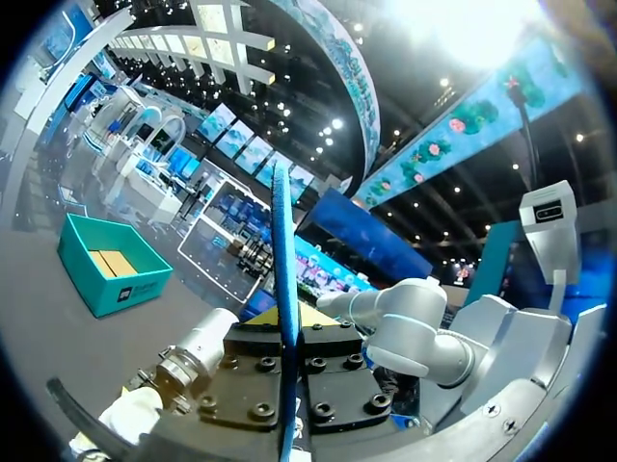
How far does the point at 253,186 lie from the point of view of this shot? 6.55m
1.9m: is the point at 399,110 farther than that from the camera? yep
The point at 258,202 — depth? 6.46m
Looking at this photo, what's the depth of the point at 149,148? 4.01m
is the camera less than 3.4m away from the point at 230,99 nope
